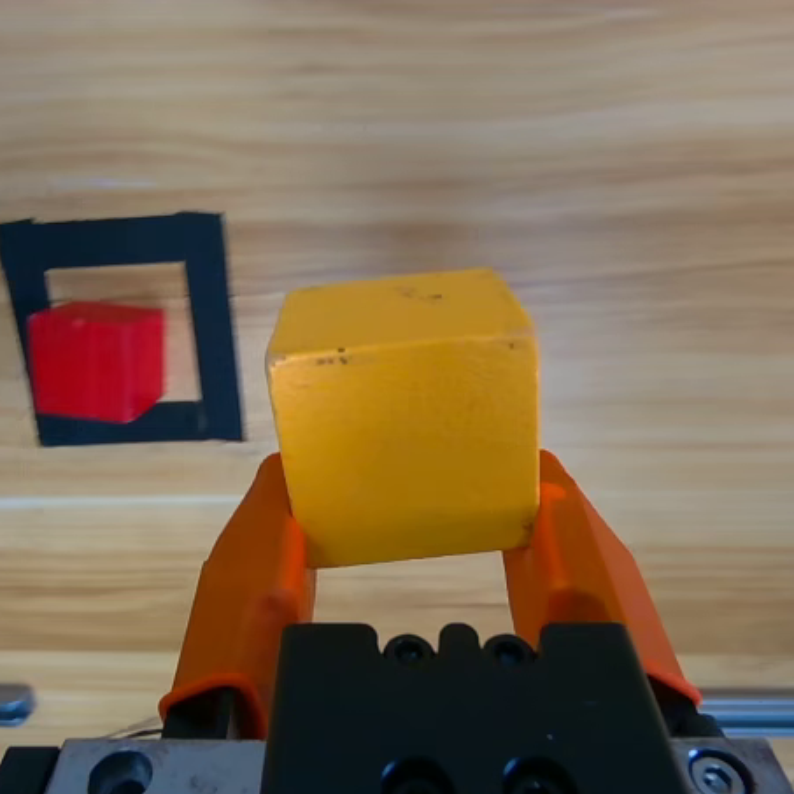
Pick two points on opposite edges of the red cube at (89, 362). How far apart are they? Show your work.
Real size ≈ 5.5 cm
Opposite edges: (28, 362), (165, 362)
Size in pixels = 165 − 28 = 137 px
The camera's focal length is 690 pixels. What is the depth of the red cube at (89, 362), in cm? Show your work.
Distance = focal length × real size ÷ size in pixels = 690 × 5.5 ÷ 137 = 27.7 cm
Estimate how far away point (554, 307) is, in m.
0.291
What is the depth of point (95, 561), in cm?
34.9
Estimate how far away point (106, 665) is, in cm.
37.2
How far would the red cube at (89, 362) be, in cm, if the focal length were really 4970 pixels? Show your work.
Distance = focal length × real size ÷ size in pixels = 4970 × 5.5 ÷ 137 = 199.5 cm
